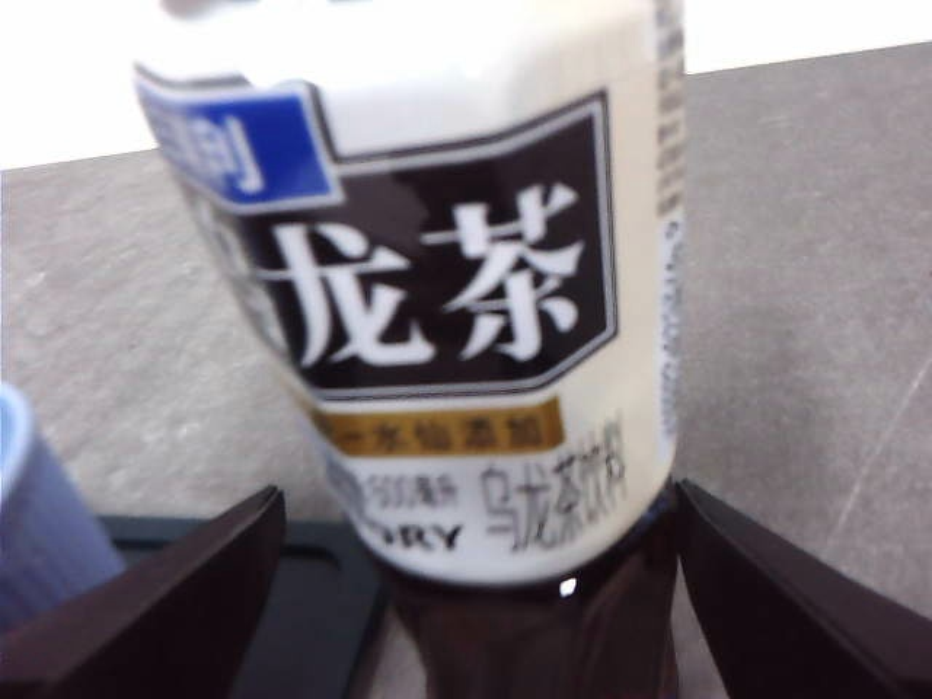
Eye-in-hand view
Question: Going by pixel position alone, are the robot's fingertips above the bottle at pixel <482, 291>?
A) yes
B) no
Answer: B

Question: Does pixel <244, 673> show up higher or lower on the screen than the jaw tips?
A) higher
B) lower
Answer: B

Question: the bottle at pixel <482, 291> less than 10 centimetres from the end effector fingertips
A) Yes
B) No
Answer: A

